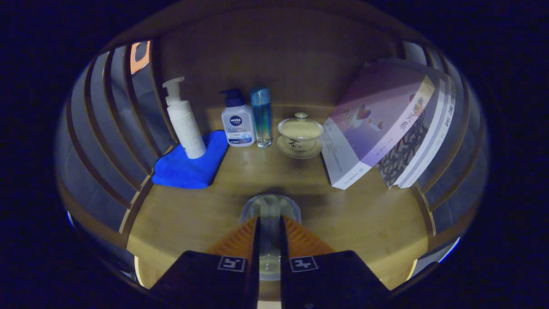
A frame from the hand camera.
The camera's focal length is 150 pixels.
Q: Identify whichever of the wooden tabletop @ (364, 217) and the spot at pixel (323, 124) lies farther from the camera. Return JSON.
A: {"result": "spot at pixel (323, 124)"}
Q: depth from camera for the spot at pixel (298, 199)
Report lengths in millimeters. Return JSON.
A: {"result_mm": 196}
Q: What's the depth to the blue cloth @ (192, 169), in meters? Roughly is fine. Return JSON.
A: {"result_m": 0.22}
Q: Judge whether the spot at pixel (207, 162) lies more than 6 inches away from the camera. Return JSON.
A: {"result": true}
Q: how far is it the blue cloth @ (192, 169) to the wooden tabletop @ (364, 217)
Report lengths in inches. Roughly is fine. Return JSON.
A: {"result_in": 11}
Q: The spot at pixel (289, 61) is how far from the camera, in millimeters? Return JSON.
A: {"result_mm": 203}
